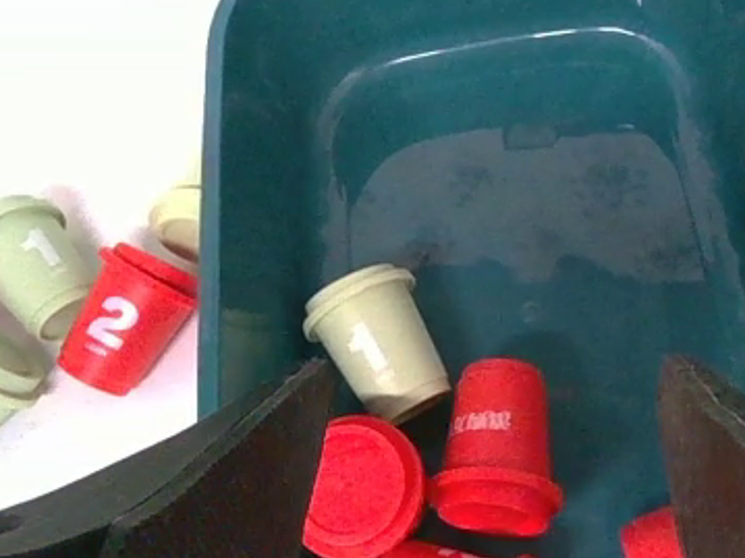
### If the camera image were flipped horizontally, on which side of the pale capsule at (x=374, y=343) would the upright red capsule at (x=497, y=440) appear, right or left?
left

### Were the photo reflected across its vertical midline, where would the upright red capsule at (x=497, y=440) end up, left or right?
left

